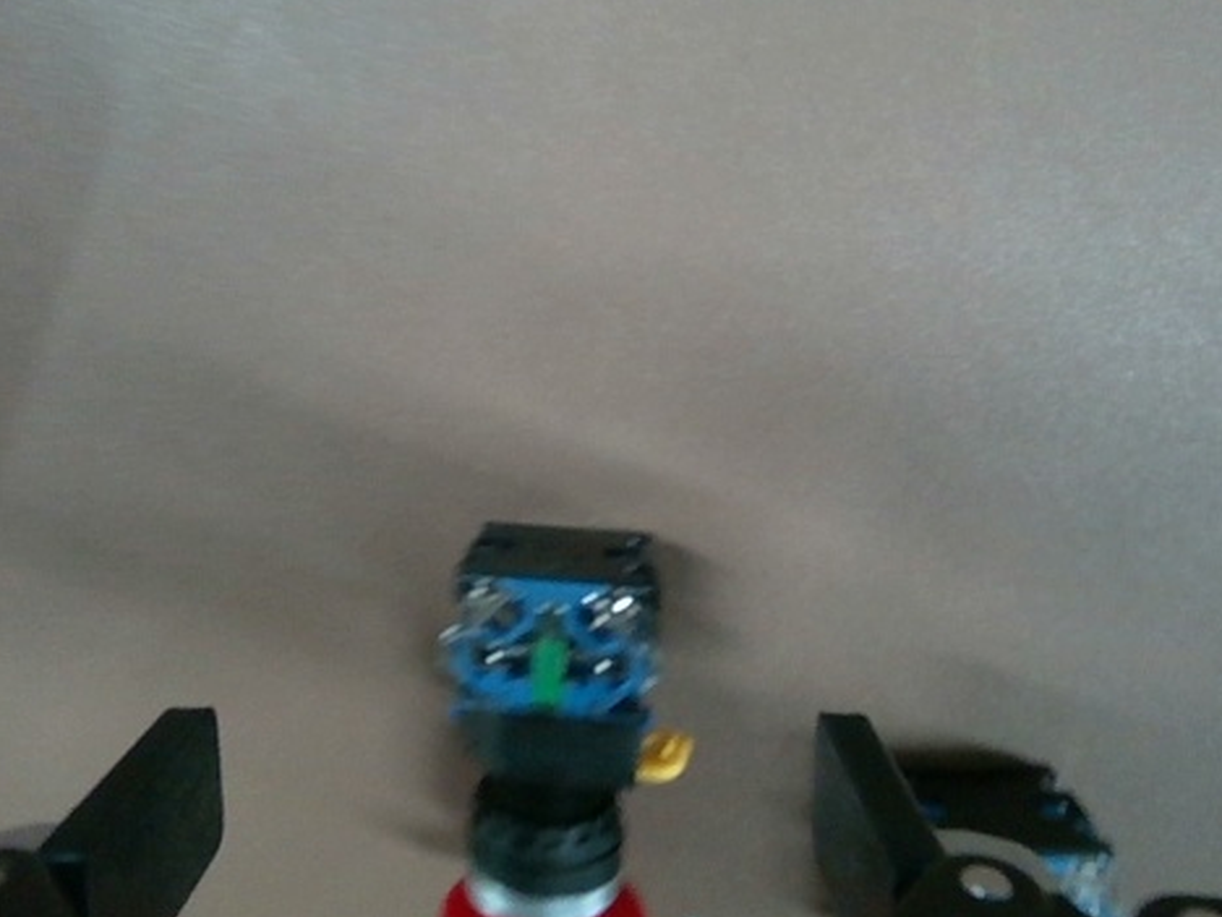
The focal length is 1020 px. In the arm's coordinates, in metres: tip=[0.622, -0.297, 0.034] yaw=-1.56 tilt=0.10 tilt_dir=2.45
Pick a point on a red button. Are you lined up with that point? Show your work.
Red button: at (552, 761)
Spot straight below the gripper: (525, 749)
Gap right in the picture ≈ 0.005 m
Gap up in the picture ≈ -0.002 m
Picture right, in the arm's axes = (cos(yaw), sin(yaw)) = (cos(-1.56), sin(-1.56)) = (0.011, -1.000)
Picture up, in the arm's axes = (-sin(yaw), cos(yaw)) = (1.000, 0.011)
Move = gap right · picture right + gap up · picture up = 0.005 · (0.011, -1.000) + (-0.002) · (1.000, 0.011) = (-0.002, -0.005) m
New position = tip + move = (0.622, -0.297) + (-0.002, -0.005) = (0.620, -0.302) m
Length of the move = √((-0.002)² + (-0.005)²) = 0.005 m
Lined up (within 0.02 m)? 0.005 < 0.02, so yes
